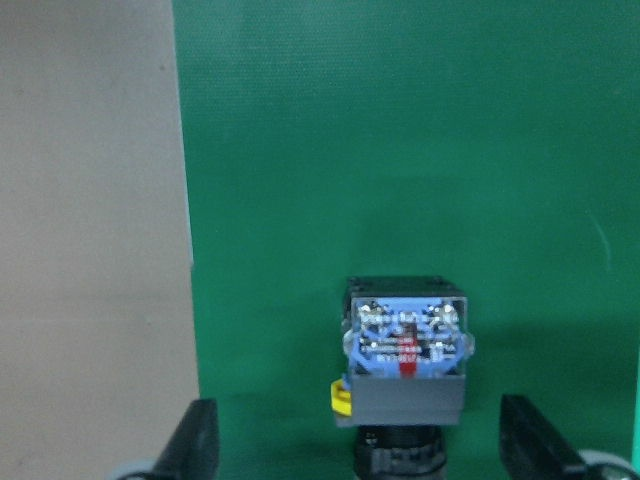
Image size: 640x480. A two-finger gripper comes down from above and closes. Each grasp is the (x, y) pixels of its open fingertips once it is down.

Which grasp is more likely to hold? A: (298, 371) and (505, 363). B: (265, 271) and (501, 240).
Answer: A

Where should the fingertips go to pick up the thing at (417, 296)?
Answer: [[303, 344], [499, 368]]

